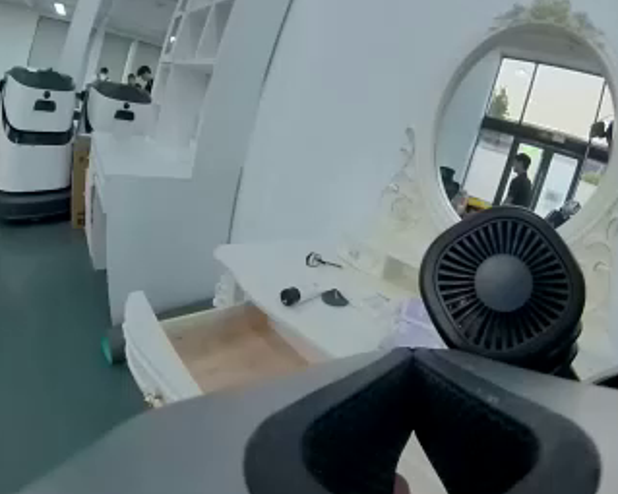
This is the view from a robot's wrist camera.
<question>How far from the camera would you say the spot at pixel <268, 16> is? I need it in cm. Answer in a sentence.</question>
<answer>The range from the camera to the spot at pixel <268, 16> is 115.2cm.</answer>
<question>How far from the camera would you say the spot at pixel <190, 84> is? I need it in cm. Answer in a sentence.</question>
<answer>The range from the camera to the spot at pixel <190, 84> is 168.7cm.</answer>
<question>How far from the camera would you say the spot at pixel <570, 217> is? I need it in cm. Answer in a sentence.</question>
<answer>The range from the camera to the spot at pixel <570, 217> is 47.9cm.</answer>
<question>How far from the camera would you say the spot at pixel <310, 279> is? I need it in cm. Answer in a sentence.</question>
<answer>The range from the camera to the spot at pixel <310, 279> is 68.5cm.</answer>
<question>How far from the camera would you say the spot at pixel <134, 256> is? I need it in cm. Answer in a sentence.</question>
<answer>The range from the camera to the spot at pixel <134, 256> is 128.8cm.</answer>
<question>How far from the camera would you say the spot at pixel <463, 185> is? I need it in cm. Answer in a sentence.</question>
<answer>The range from the camera to the spot at pixel <463, 185> is 69.2cm.</answer>
